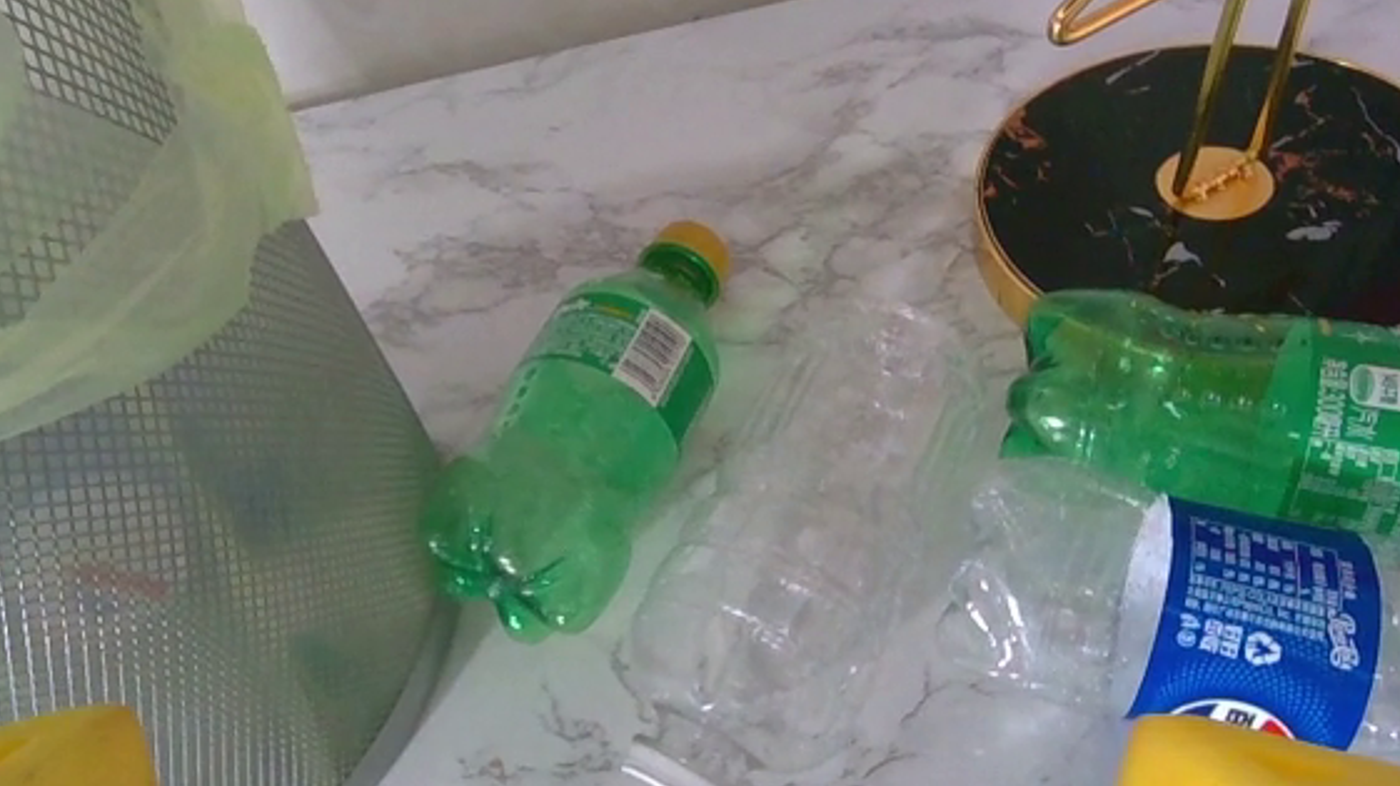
closest to lens, the blue-labelled bottle at (1229,615) or the orange-capped green bottle at (580,440): the blue-labelled bottle
the orange-capped green bottle at (580,440) span across: 0.06 m
